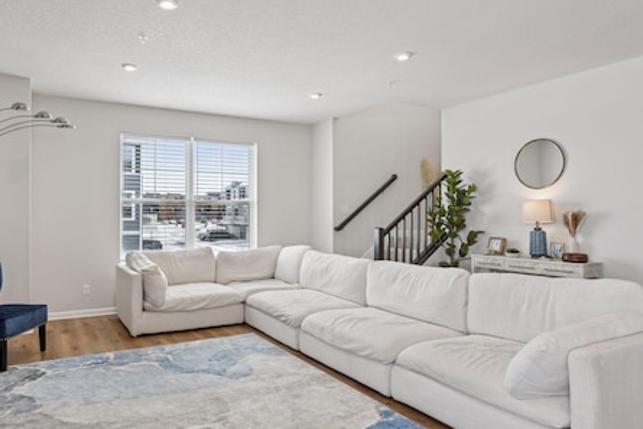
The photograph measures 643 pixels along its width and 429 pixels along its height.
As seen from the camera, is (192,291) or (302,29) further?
(192,291)

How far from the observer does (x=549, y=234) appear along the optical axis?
15.6ft

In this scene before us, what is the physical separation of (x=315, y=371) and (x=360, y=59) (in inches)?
105

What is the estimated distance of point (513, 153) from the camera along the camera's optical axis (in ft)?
16.7

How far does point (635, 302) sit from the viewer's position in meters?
2.50

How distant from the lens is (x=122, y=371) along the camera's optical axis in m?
3.20

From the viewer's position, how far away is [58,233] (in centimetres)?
473

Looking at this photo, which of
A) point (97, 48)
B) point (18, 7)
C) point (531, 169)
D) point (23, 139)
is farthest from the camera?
point (531, 169)

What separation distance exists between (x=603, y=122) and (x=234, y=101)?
12.2 feet

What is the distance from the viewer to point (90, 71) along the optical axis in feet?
13.0

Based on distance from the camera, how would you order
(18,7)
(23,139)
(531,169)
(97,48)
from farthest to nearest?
(531,169)
(23,139)
(97,48)
(18,7)

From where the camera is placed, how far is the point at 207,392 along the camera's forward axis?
2.89 metres

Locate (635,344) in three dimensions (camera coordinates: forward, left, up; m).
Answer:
(2.14, -1.38, -0.58)

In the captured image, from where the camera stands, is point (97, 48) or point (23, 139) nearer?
point (97, 48)

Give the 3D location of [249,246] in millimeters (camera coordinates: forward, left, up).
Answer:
(6238, 1055, -460)

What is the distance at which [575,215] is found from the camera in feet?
14.7

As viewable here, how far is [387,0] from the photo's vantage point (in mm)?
2893

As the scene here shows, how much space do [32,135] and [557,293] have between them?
5.12m

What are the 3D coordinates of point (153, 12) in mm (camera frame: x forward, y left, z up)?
(2858, 1132, 1360)

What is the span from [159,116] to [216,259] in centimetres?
197

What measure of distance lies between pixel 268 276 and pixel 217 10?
11.3ft

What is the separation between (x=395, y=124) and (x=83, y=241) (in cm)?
489

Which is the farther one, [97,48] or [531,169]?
[531,169]
